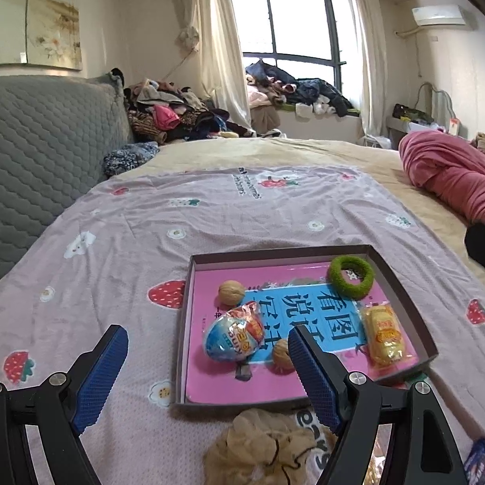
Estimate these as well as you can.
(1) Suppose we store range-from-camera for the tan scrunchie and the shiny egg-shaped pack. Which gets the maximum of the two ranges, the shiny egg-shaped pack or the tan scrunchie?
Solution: The shiny egg-shaped pack
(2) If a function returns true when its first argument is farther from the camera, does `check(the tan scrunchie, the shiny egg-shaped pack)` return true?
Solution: No
